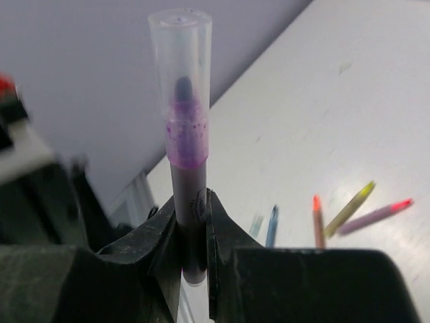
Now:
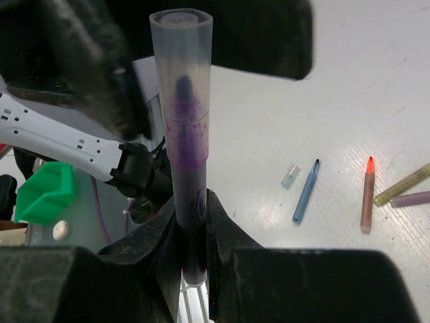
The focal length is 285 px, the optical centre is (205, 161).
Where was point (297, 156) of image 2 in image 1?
[259, 206]
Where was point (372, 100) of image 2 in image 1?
[308, 148]
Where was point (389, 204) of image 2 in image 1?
[336, 233]
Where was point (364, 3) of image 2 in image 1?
[289, 73]
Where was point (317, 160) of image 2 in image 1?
[275, 205]
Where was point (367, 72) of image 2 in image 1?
[301, 126]
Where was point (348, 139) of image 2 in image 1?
[296, 183]
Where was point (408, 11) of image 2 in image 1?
[321, 75]
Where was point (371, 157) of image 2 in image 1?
[315, 196]
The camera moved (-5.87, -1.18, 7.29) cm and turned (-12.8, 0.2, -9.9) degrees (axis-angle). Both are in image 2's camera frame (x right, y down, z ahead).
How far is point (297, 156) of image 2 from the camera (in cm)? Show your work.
In image 1: (259, 206)
Lens distortion: small
With the camera's turn undone = (259, 206) rotated by (12.8, -0.2, 9.9) degrees = (254, 151)
Shift in x = 254 − 297 = -43 px
Pixels from centre = 254 − 205 = 49 px
Depth = (focal length × move right − pixels from centre × move ahead) ÷ shift = (285 × (-5.87) − 49 × 7.29) ÷ (-43) = (-1672.95 − 357.21) ÷ (-43) = -2030.16 ÷ (-43) = 47.2 cm
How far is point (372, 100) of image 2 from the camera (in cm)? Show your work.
In image 1: (308, 148)
Lens distortion: small
With the camera's turn undone = (308, 148) rotated by (12.8, -0.2, 9.9) degrees = (316, 102)
Shift in x = 316 − 372 = -56 px
Pixels from centre = 316 − 205 = 111 px
Depth = (focal length × move right − pixels from centre × move ahead) ÷ shift = (285 × (-5.87) − 111 × 7.29) ÷ (-56) = (-1672.95 − 809.19) ÷ (-56) = -2482.14 ÷ (-56) = 44.3 cm
